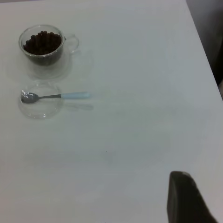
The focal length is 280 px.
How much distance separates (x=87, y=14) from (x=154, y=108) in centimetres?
30.9

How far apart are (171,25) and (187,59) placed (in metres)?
0.11

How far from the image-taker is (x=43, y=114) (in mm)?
543

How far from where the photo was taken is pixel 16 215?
445 millimetres

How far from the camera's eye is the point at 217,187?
1.557 ft

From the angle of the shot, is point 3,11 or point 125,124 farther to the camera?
point 3,11

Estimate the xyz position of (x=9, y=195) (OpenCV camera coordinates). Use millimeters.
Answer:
(-167, 139, 461)

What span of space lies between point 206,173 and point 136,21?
1.283 ft

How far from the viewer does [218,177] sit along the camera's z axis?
0.48 metres

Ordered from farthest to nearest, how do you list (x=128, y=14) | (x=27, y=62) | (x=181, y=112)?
(x=128, y=14), (x=27, y=62), (x=181, y=112)

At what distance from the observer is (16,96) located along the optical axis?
564mm

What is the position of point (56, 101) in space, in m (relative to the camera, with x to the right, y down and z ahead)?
(-0.110, -0.020, 0.560)

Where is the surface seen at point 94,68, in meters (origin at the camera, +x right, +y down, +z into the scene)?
(-0.036, -0.093, 0.607)

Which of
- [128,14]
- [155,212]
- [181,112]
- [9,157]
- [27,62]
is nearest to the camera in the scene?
[155,212]

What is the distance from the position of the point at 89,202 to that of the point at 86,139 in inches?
4.45

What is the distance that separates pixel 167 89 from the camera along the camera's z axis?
1.905ft

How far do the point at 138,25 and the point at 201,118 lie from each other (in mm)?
277

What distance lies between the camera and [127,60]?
621mm

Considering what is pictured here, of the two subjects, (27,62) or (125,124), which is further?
(27,62)

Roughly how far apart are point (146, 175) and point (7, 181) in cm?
23.5

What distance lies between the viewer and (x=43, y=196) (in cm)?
46.1

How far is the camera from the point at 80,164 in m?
0.49

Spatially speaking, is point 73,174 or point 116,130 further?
point 116,130
